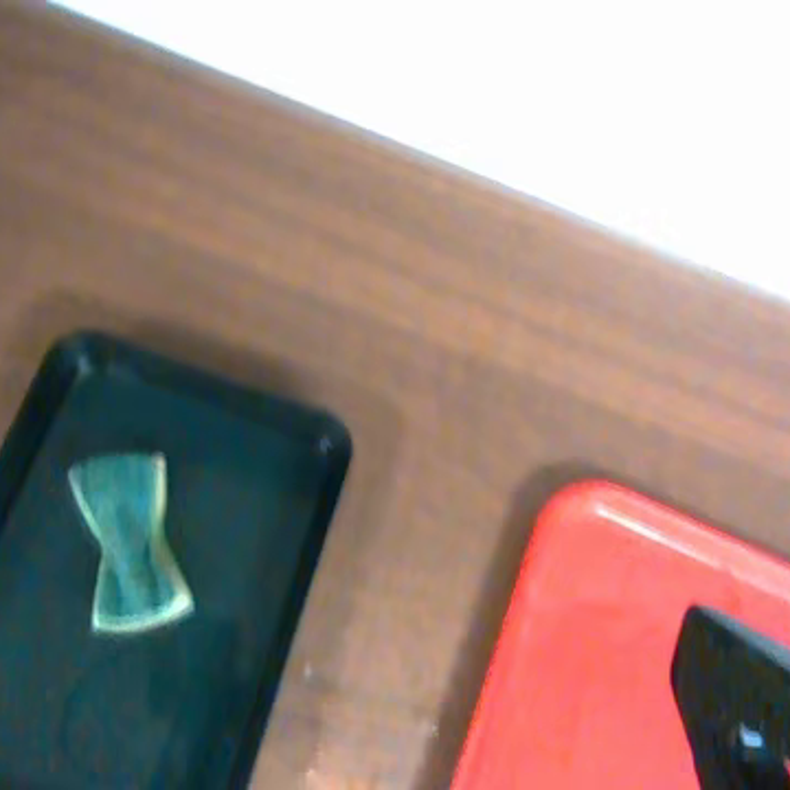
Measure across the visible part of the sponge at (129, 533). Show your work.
Real size: about 10.0 cm
Endpoints: (116, 452), (146, 630)
Size in pixels = sqrt((146 - 116)^2 + (630 - 452)^2) = 181 px
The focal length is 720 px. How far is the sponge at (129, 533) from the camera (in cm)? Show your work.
Distance from the camera = focal length * real size / size in pixels = 720 * 10.0 / 181 = 39.8 cm
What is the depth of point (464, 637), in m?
0.435
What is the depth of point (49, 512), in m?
0.417
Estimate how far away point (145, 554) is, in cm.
39.5
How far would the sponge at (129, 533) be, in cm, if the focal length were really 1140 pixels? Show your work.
Distance from the camera = focal length * real size / size in pixels = 1140 * 10.0 / 181 = 63.0 cm
